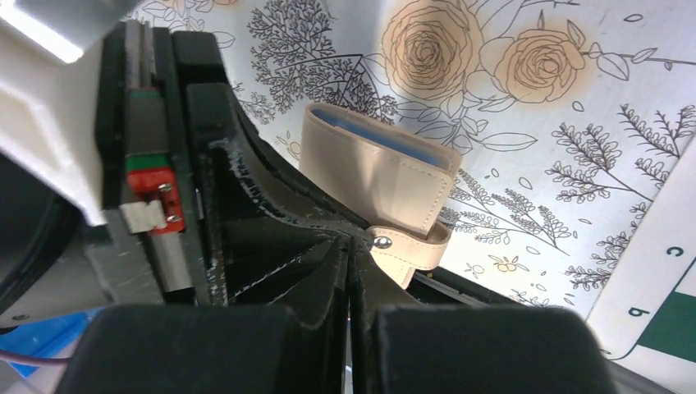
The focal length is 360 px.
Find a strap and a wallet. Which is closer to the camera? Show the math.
Strap: at (405, 254), depth ≈ 18.3 cm
Wallet: at (377, 167), depth ≈ 16.2 cm
Compare the depths: 16.2 < 18.3
Answer: wallet
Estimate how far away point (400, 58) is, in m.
0.15
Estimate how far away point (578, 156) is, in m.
0.14
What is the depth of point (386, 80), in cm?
15.6
